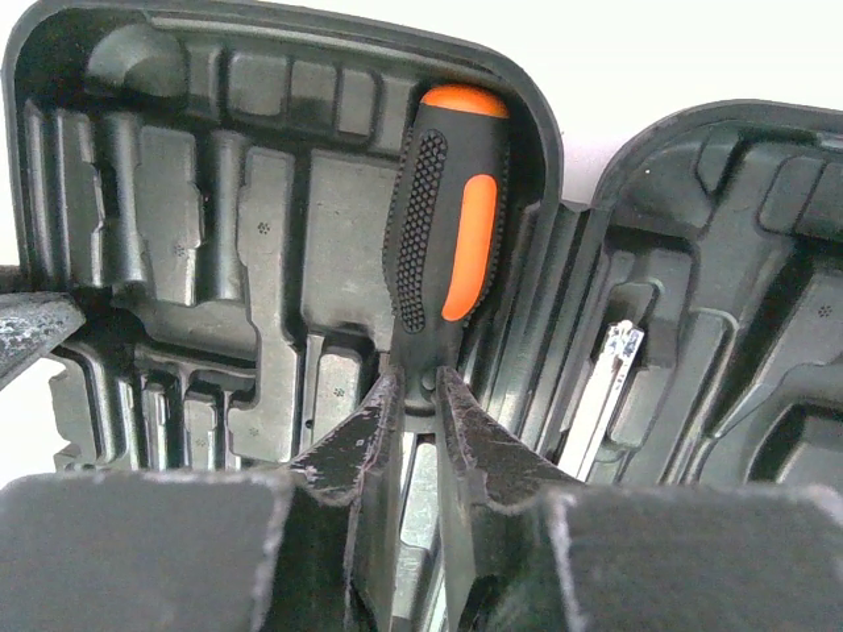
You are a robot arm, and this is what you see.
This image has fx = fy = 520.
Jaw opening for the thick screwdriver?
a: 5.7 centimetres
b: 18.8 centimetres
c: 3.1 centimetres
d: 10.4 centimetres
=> c
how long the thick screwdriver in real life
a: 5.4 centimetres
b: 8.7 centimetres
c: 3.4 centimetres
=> b
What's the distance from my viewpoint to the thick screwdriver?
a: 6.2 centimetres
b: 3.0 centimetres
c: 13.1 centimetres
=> c
